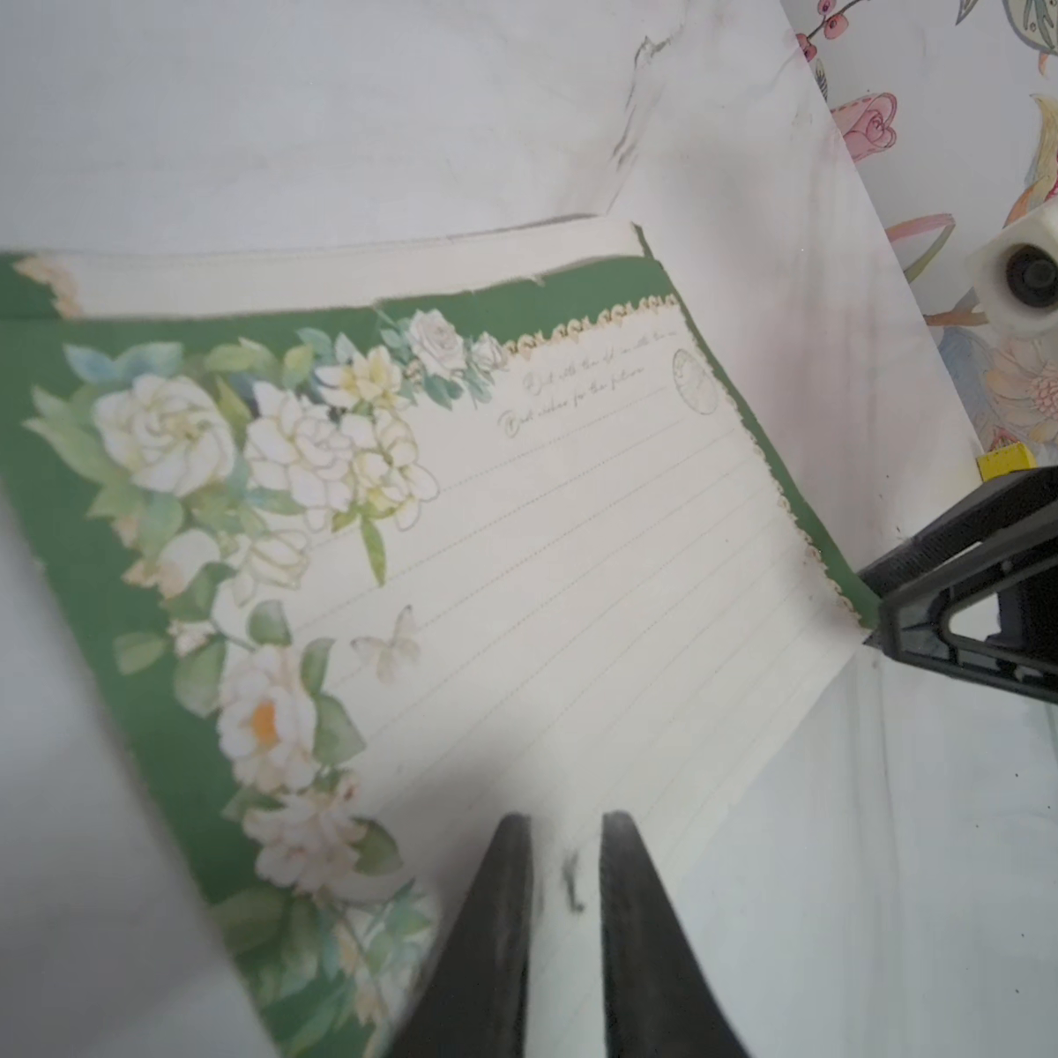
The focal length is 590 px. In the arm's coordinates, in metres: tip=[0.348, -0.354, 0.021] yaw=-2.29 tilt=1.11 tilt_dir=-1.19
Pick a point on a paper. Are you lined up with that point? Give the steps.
Paper: at (439, 578)
Going straight down, the gripper lands at: (538, 849)
Offset right in the image ~ -0.024 m
Offset up in the image ~ 0.040 m
Image right, in the arm's axes = (cos(yaw), sin(yaw)) = (cos(-2.29), sin(-2.29)) = (-0.659, -0.752)
Image up, in the arm's axes = (-sin(yaw), cos(yaw)) = (0.752, -0.659)
Move = offset right * image right + offset up * image up = -0.024 * (-0.659, -0.752) + 0.040 * (0.752, -0.659) = (0.046, -0.008) m
Target = tip + move = (0.348, -0.354) + (0.046, -0.008) = (0.394, -0.362) m
Distance to move = sqrt(0.046**2 + (-0.008)**2) = 0.047 m
Lined up (within 0.02 m)? 0.047 >= 0.02, so no
